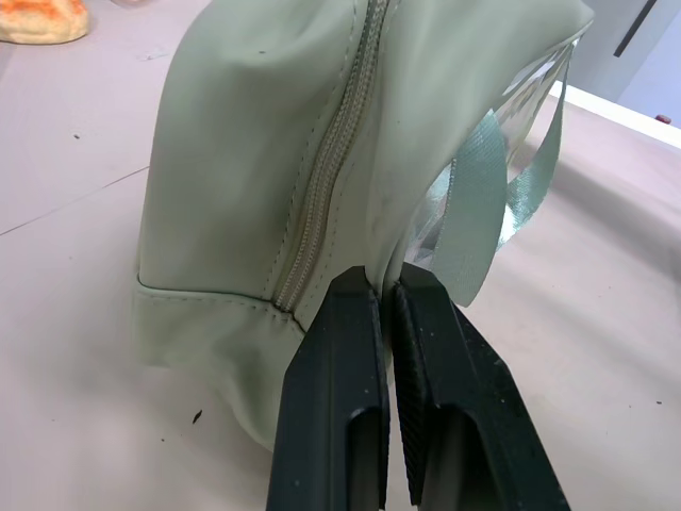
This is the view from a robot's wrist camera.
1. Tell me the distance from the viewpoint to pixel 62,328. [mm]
Close to 190 mm.
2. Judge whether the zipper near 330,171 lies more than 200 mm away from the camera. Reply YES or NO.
NO
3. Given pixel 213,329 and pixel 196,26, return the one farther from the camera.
Pixel 213,329 is deeper.
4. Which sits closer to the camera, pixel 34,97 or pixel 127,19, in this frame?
It looks like pixel 34,97 is nearer.
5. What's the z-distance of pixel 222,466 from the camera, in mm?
Its depth is about 162 mm.
